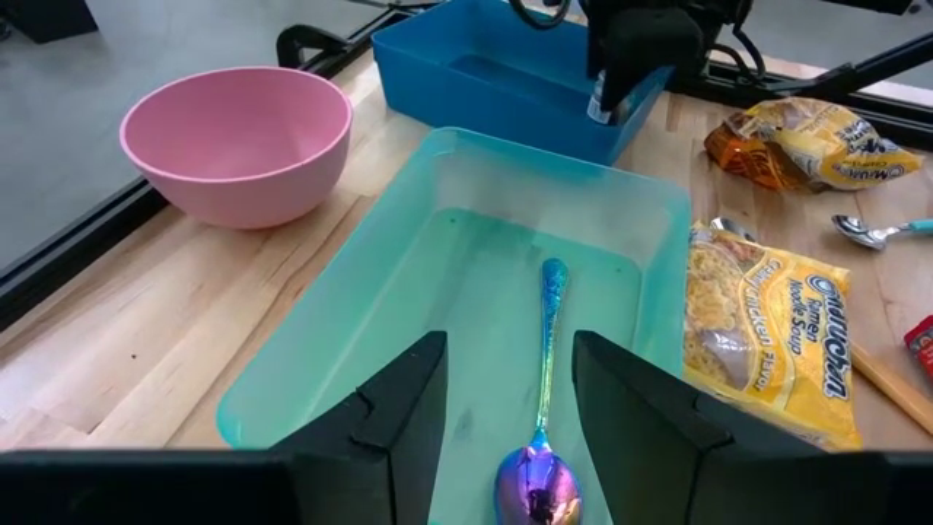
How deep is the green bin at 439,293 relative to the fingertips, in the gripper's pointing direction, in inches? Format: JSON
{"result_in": 8.0}
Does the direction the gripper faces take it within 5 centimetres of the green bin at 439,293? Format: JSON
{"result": false}
